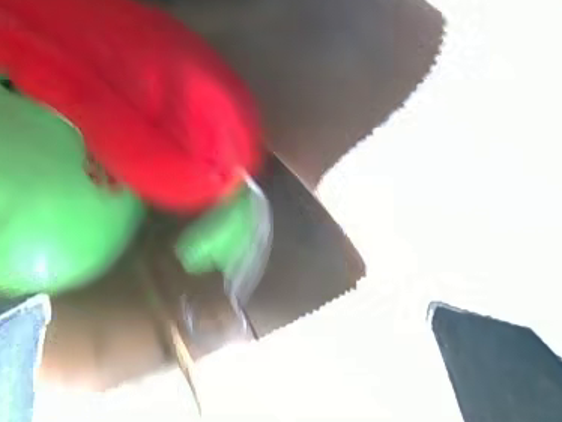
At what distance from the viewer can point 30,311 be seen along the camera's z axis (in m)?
0.091

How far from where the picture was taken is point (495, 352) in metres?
0.092

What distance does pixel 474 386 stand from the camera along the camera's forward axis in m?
0.097

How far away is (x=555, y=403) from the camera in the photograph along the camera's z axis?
0.080 m

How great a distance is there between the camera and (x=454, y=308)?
0.336ft

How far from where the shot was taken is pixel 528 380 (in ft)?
0.279

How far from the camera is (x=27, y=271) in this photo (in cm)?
15.1
